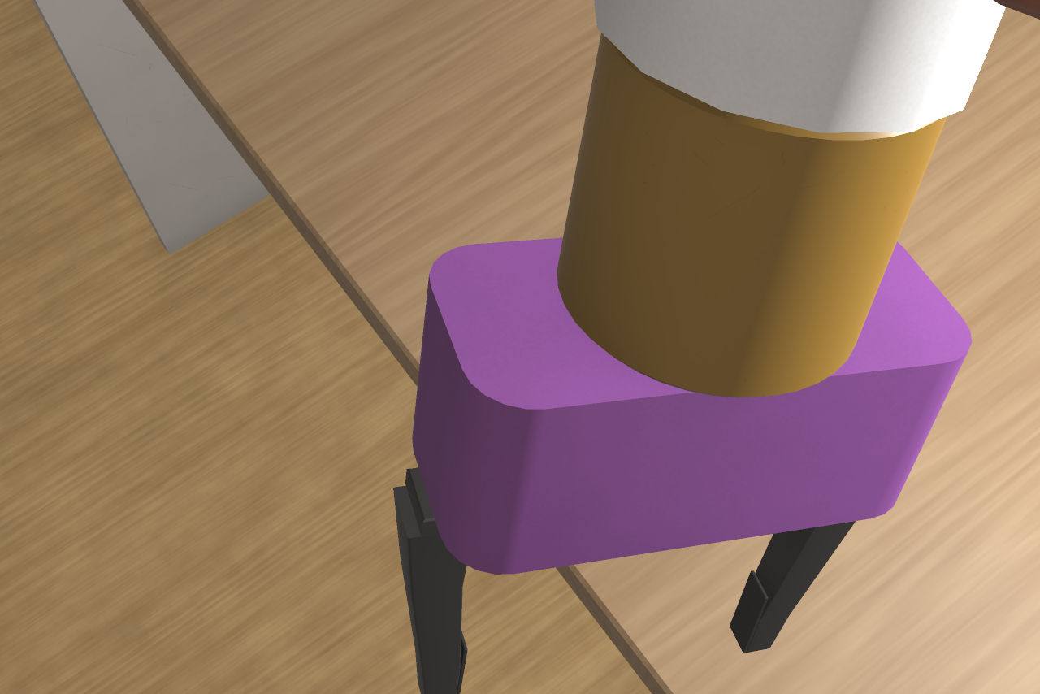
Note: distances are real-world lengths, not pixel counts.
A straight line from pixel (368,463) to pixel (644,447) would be 105 centimeters long.
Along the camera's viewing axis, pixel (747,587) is 37 centimeters out.
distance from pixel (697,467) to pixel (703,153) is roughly 8 centimeters
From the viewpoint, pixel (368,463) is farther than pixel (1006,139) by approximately 68 centimeters.
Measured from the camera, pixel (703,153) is 22 centimeters away.
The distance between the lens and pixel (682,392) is 26 centimeters.
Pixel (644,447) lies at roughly 26 centimeters from the camera.
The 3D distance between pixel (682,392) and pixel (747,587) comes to 14 centimeters.
